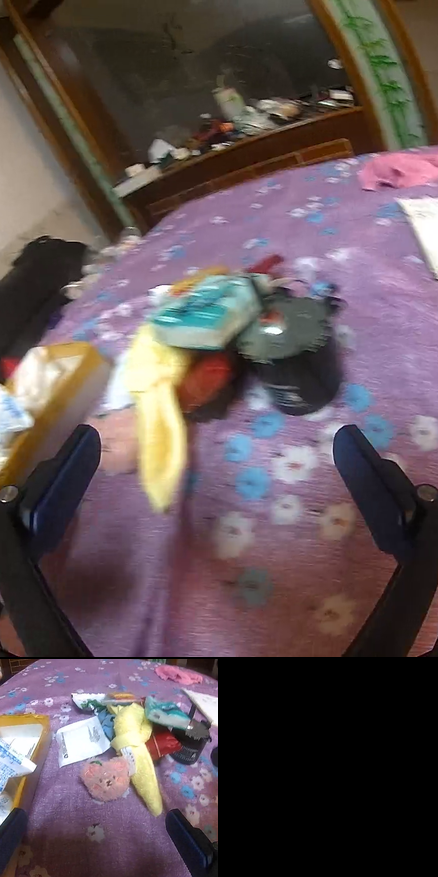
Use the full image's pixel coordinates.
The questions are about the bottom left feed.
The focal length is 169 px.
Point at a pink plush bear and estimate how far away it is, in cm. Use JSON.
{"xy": [107, 780], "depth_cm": 18.4}
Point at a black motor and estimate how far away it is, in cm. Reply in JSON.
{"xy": [192, 743], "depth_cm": 20.9}
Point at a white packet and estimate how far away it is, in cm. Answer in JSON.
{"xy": [82, 741], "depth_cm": 25.3}
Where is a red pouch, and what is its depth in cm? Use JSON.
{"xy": [164, 742], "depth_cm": 21.1}
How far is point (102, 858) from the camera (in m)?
0.147
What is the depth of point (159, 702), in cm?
21.8
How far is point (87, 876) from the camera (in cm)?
13.3
